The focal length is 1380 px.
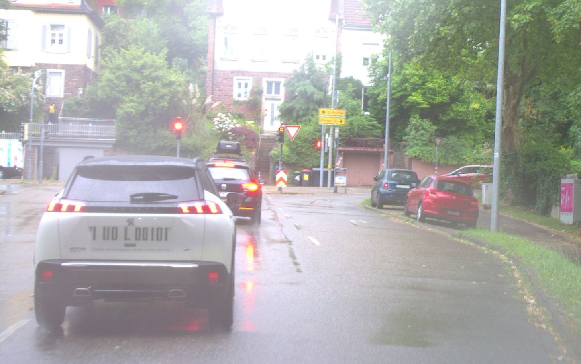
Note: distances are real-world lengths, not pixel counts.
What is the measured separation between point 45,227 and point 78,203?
0.36 meters

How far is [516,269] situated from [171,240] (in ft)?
37.7

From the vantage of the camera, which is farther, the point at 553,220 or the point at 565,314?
the point at 553,220

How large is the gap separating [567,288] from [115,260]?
695cm

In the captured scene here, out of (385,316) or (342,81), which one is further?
(342,81)

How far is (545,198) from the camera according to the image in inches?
2213

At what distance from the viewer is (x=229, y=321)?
11.5 meters

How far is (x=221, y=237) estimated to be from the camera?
11512mm

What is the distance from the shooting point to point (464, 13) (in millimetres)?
35614

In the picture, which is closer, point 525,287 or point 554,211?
point 525,287

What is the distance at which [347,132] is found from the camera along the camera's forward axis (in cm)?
7318

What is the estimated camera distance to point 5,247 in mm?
11258

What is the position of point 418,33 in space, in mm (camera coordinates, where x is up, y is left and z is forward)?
(4201, -3651, 39184)

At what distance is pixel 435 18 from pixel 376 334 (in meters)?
26.0

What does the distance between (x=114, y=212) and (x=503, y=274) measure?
33.6ft

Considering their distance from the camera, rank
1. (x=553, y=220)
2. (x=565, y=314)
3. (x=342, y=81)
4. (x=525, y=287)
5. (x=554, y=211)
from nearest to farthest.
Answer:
1. (x=565, y=314)
2. (x=525, y=287)
3. (x=553, y=220)
4. (x=554, y=211)
5. (x=342, y=81)

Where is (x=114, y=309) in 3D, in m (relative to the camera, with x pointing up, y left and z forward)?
(-1.03, 1.44, 11.30)

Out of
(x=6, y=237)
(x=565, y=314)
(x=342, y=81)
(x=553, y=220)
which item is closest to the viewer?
(x=6, y=237)

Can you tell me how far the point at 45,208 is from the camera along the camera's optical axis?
11.5m

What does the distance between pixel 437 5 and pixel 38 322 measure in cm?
2793

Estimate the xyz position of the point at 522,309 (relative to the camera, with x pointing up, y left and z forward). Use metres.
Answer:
(-1.38, -2.54, 15.02)

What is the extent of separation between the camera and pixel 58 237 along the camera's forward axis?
11459 millimetres

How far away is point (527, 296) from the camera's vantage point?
16.5 m
